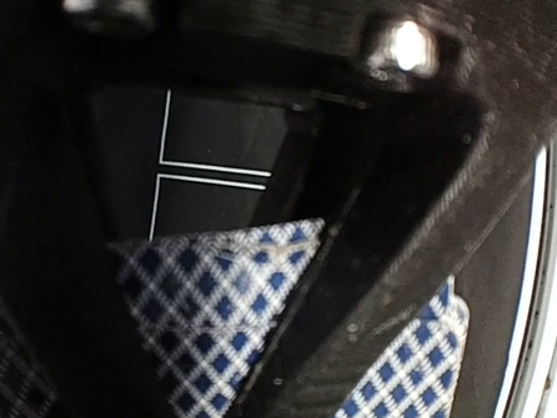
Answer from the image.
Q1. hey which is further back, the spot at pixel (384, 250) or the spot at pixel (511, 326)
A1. the spot at pixel (511, 326)

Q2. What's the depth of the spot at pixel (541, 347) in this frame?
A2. about 8.7 inches

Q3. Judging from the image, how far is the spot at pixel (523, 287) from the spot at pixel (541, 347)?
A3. about 1.7 inches

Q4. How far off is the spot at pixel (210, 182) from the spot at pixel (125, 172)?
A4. about 2.2 inches

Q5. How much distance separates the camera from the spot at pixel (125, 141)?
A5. about 9.8 inches

